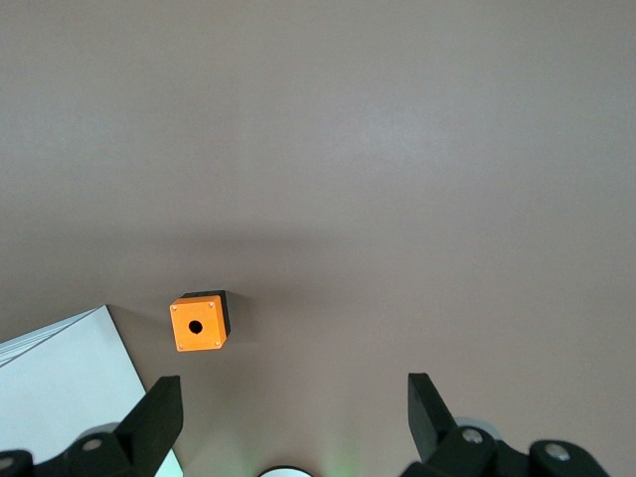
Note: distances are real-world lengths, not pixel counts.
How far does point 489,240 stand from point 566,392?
12.23 inches

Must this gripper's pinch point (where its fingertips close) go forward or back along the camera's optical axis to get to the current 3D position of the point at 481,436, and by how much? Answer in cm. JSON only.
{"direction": "back", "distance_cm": 6.2}

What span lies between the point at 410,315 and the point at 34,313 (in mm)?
654

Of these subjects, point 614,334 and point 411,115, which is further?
point 614,334

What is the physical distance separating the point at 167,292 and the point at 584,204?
2.306 feet

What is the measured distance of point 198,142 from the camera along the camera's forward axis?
612 mm

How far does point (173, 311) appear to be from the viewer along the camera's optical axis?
23.45 inches

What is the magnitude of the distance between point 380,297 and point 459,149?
271 millimetres

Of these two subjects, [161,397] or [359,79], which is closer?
[161,397]

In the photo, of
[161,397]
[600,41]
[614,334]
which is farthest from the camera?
[614,334]

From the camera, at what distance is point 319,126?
1.978ft

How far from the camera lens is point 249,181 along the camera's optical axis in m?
0.62

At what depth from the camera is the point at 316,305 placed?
0.65 metres

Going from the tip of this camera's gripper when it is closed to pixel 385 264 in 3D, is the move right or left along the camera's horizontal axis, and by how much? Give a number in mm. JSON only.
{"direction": "right", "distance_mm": 118}

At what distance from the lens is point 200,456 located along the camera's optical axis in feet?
2.32

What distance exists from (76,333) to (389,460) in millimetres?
573

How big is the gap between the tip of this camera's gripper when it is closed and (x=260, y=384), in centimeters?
56.0

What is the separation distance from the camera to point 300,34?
580 mm

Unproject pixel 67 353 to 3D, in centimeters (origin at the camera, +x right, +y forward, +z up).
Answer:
(-35.6, 53.6, -15.9)

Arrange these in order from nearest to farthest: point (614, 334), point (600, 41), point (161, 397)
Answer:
point (161, 397) → point (600, 41) → point (614, 334)

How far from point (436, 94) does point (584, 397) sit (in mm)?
582

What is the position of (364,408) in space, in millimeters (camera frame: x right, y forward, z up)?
(78, 683, -301)

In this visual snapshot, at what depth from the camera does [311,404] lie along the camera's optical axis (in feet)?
2.25

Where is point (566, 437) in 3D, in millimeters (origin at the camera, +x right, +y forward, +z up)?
(442, 683, -355)

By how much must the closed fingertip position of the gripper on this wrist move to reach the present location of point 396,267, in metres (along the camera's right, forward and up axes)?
(0.136, 0.474, 0.014)

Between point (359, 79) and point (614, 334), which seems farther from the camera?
point (614, 334)

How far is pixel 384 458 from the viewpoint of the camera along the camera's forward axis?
70.0 cm
